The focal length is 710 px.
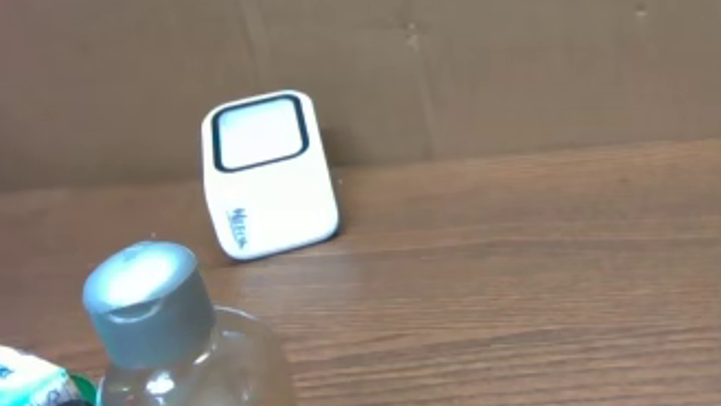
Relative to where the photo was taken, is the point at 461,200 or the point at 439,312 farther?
the point at 461,200

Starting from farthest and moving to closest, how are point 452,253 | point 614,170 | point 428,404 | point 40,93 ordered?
point 40,93
point 614,170
point 452,253
point 428,404

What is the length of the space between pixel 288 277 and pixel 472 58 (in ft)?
0.79

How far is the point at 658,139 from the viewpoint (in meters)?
0.58

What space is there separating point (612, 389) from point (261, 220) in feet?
0.96

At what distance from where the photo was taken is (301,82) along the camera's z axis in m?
0.67

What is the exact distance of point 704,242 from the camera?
431 mm

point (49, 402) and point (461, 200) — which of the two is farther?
point (461, 200)

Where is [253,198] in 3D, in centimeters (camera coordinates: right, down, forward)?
(-7.5, -0.4, 53.9)

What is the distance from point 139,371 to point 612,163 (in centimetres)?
44.3

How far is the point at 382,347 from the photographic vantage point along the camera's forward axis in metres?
0.42

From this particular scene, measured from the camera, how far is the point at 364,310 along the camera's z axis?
0.46 meters

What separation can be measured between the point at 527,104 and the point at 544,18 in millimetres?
76

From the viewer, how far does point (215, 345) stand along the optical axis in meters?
0.23

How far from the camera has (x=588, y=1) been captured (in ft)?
1.79

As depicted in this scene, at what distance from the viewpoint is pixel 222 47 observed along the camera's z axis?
0.67m

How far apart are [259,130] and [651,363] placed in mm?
349

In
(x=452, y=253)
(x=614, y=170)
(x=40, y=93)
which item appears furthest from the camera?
(x=40, y=93)

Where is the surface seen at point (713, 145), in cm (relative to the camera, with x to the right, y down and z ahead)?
(29.0, -4.7, 54.7)

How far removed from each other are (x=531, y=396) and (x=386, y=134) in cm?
35.2

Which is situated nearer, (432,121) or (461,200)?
(461,200)

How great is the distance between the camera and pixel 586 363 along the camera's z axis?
0.36 m

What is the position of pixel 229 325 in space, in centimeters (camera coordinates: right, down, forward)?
(-4.0, 3.8, 23.5)
